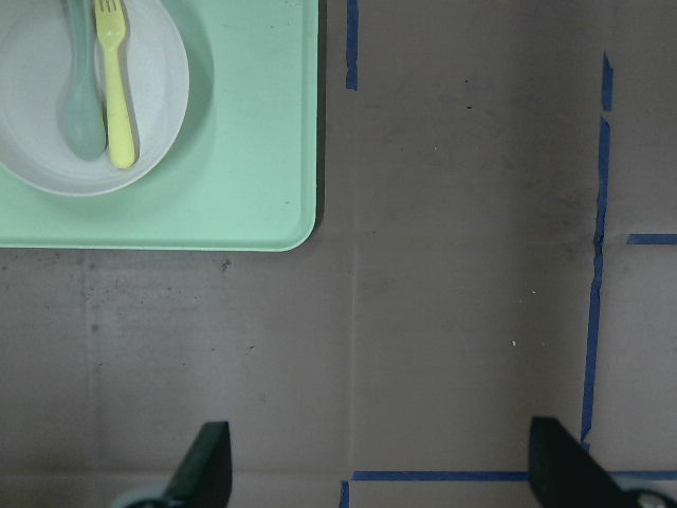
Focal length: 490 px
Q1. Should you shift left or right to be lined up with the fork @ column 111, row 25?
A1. left

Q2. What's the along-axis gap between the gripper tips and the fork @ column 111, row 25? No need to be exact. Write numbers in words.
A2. eleven inches

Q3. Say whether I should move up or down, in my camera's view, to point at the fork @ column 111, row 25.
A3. up

